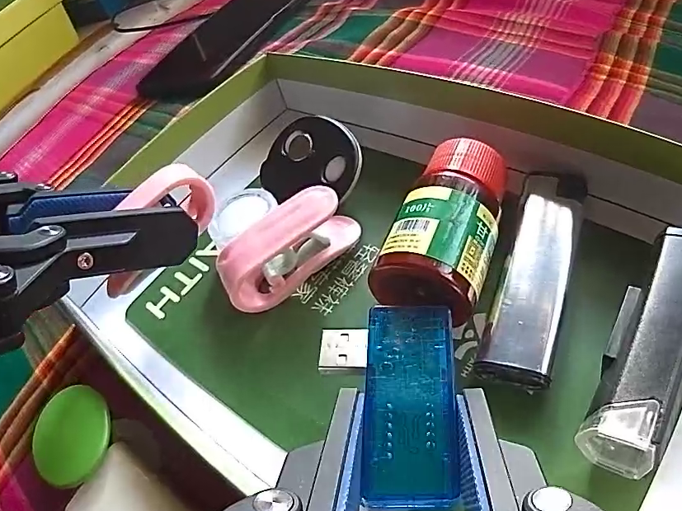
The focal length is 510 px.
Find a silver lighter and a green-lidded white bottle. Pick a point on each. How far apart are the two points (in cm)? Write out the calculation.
Silver lighter: at (533, 285), depth ≈ 14.6 cm
Green-lidded white bottle: at (75, 438), depth ≈ 11.9 cm
Difference across the image ≈ 14.0 cm
Depth difference = 14.6 − 11.9 = 2.7 cm
Distance = √(difference across the image² + depth difference²) = √(14.0² + 2.7²) = 14.3 cm
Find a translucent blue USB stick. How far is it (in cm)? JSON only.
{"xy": [413, 425], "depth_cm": 11.6}
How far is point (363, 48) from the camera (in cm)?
27.6
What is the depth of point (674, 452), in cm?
11.9
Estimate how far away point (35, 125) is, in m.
0.333
